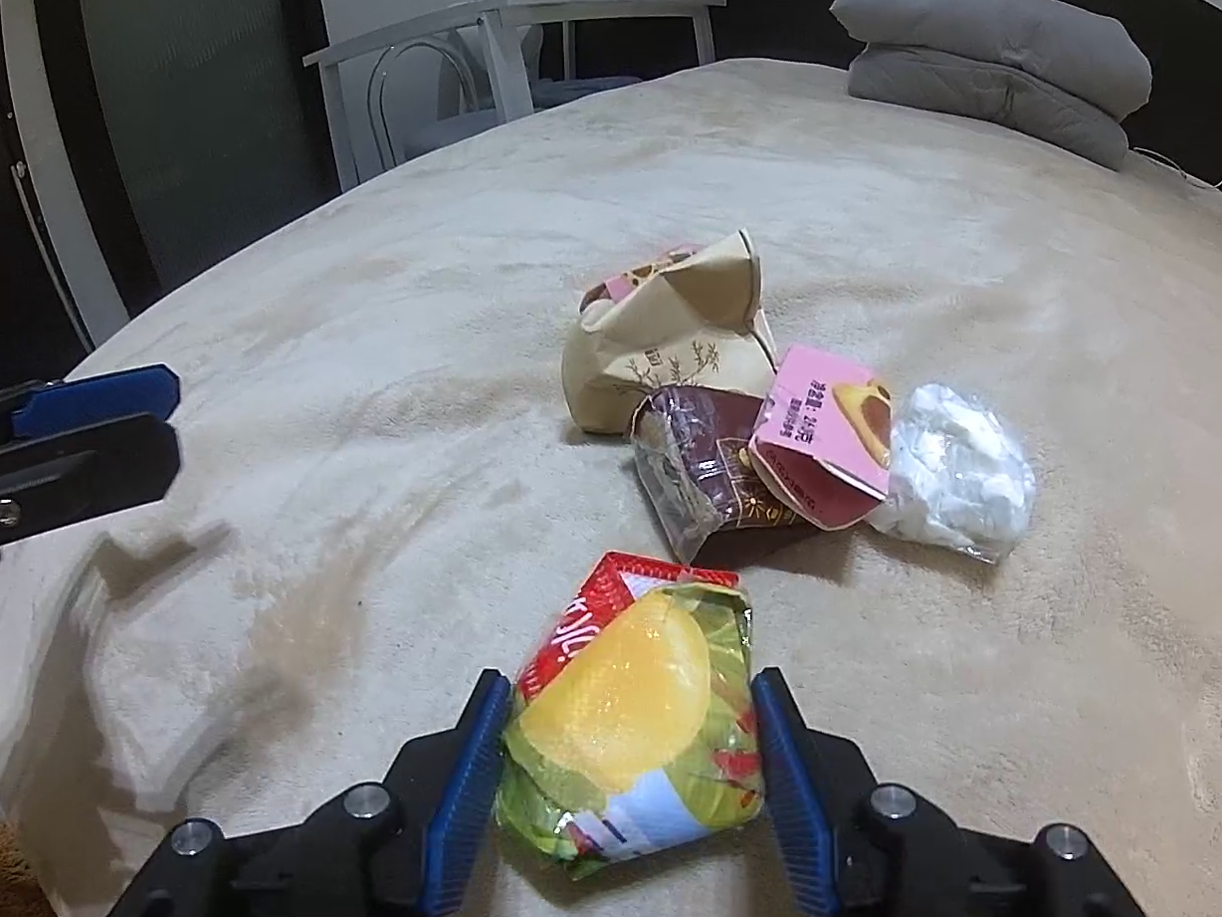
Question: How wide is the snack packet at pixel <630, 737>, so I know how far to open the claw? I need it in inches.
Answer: The snack packet at pixel <630, 737> is roughly 1.8 in across.

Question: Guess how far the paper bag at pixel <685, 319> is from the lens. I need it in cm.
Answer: The distance from the camera to the paper bag at pixel <685, 319> is 21.3 cm.

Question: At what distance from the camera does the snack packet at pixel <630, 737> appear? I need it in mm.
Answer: The z-distance from the camera to the snack packet at pixel <630, 737> is 104 mm.

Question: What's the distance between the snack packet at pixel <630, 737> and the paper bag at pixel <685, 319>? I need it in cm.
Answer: The distance of the snack packet at pixel <630, 737> from the paper bag at pixel <685, 319> is about 16.0 cm.

